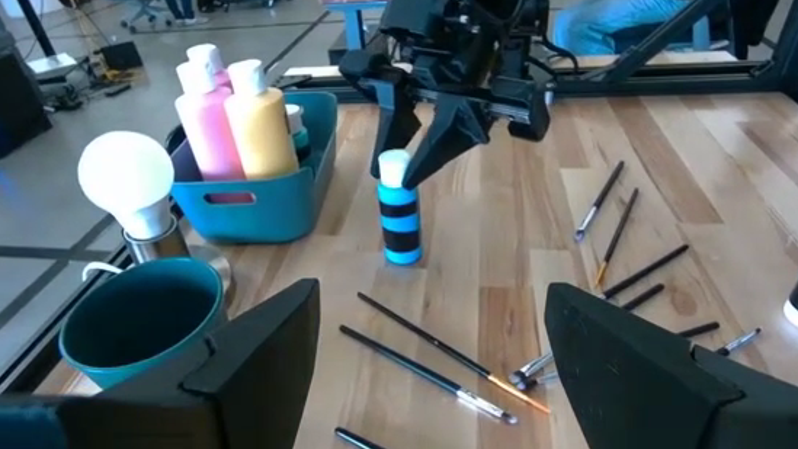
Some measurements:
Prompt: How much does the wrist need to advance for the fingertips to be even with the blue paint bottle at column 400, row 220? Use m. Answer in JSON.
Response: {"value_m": 0.272}

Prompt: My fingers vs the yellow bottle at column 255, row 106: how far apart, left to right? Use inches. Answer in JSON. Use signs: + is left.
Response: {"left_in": 5.0}

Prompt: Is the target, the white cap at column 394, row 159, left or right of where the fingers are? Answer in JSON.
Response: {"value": "left"}

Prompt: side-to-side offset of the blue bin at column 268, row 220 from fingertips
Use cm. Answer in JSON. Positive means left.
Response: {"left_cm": 12.8}

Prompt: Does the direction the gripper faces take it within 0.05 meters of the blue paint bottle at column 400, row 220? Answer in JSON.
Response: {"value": false}

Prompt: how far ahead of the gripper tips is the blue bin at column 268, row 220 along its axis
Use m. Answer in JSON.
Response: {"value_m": 0.311}

